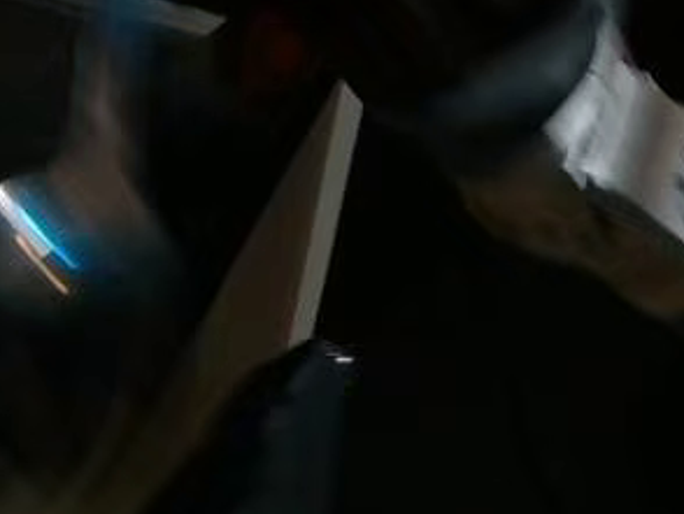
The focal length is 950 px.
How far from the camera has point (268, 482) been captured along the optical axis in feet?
0.28

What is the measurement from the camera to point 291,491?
86 mm

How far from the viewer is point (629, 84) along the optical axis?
9.59 inches

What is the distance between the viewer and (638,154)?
242 millimetres

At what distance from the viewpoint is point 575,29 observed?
0.651 ft

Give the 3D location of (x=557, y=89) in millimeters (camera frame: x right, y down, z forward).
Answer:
(48, -38, 206)

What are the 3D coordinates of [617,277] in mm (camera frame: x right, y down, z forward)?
(81, 6, 270)

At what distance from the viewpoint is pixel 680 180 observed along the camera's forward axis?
251 mm

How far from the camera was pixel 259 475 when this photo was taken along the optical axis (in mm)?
84

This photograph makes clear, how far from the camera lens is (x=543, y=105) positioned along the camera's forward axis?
8.17 inches

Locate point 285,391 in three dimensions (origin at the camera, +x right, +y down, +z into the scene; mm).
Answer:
(-5, 13, 96)

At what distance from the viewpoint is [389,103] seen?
0.21 metres
